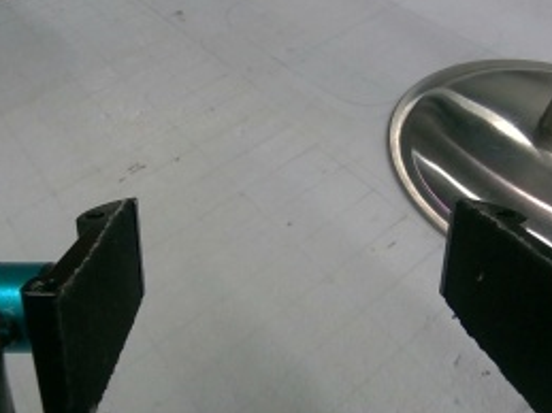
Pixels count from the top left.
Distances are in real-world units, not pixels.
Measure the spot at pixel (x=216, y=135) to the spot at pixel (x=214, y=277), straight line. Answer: Looks like 8.6 cm.
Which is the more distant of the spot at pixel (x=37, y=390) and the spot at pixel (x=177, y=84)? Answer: The spot at pixel (x=177, y=84) is further away.
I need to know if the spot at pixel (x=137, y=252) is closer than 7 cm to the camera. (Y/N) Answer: N
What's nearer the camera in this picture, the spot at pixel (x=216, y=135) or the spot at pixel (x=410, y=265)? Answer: The spot at pixel (x=410, y=265) is the nearer one.
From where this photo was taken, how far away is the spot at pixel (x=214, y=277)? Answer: Maybe 19.0 cm.
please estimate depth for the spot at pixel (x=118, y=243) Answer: Approximately 9.2 cm.
